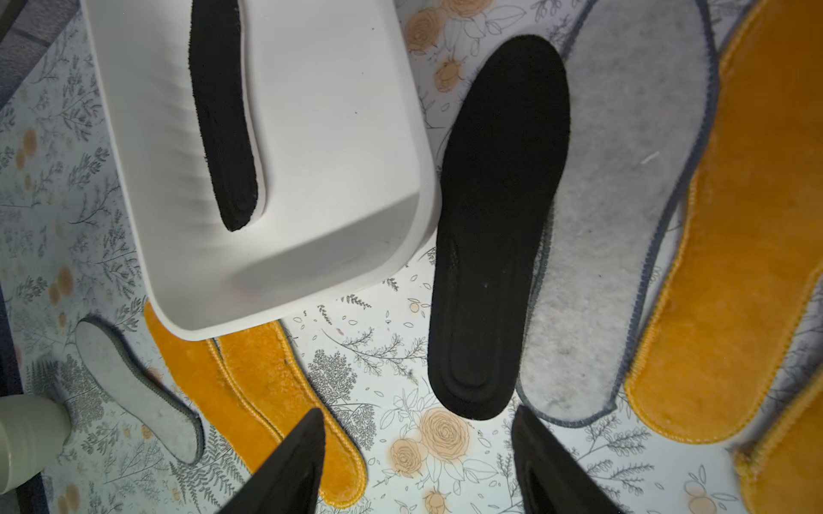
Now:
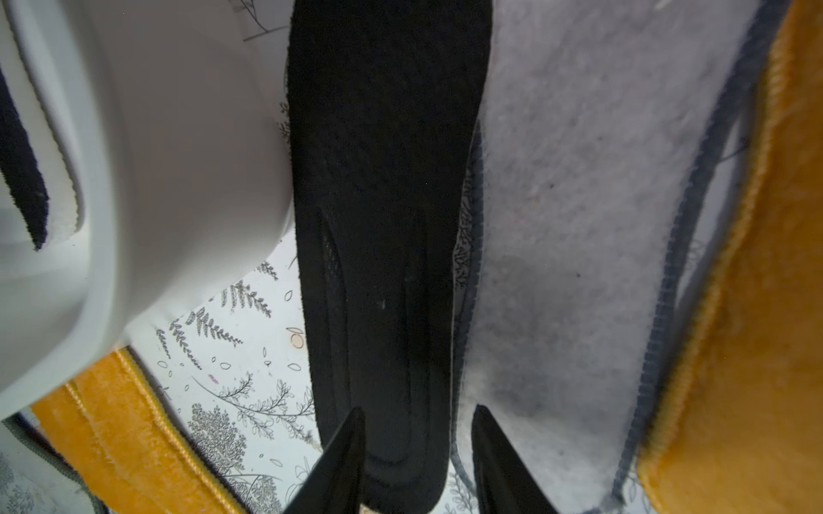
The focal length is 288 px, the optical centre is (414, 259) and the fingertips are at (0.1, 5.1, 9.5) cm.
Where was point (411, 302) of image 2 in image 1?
[503, 285]
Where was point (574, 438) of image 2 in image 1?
[591, 366]
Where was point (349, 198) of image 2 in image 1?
[477, 225]
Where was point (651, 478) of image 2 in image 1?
[631, 389]
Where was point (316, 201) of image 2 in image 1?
[453, 224]
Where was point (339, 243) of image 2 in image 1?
[460, 249]
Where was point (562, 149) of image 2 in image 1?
[596, 215]
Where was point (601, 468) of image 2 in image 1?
[605, 384]
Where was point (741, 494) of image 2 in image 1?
[676, 397]
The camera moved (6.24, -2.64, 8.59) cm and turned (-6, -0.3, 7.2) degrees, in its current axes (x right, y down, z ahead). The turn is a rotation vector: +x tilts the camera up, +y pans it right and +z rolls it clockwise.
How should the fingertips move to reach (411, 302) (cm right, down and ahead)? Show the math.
Match in image 1: (503, 285)
Lens distortion: small
Corrected for the turn = (503, 285) rotated by (6, 0.3, -7.2) degrees = (505, 243)
Parallax in x = 505 − 411 = 94 px
Pixels from centre = 505 − 414 = 91 px
Depth = (focal length × move right − pixels from centre × move ahead) / parallax = (288 × 6.24 − 91 × 8.59) / 94 = (1797.12 − 781.69) / 94 = 1015.43 / 94 = 10.8 cm
Right of the camera = (x − centre x) × depth / focal length = (411 − 414) × 10.8 / 288 = -0.1 cm
Down from the camera = (y − centre y) × depth / focal length = (302 − 259) × 10.8 / 288 = 1.6 cm
From the fingertips = (right, down, depth) − fingertips = (-0.1, 1.6, 10.8) − (0.1, 5.1, 9.5) = (-0.2, -3.5, 1.3) cm
Between the fingers? no
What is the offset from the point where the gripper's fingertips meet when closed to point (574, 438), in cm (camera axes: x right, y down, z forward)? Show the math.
Match in image 1: (591, 366)
Lens distortion: small
Corrected for the turn = (591, 366) rotated by (6, 0.3, -7.2) degrees = (598, 311)
Parallax in y = 311 − 438 = -127 px
Pixels from centre = 311 − 259 = 52 px
Depth = (focal length × move down − pixels from centre × move ahead) / parallax = (288 × (-2.64) − 52 × 8.59) / (-127) = (-760.32 − 446.68) / (-127) = -1207 / (-127) = 9.5 cm
Right of the camera ≈ 5.3 cm
Down from the camera ≈ 5.5 cm
From the fingertips = (right, down, depth) − fingertips = (5.3, 5.5, 9.5) − (0.1, 5.1, 9.5) = (5.2, 0.4, 0.0) cm
Between the fingers? no
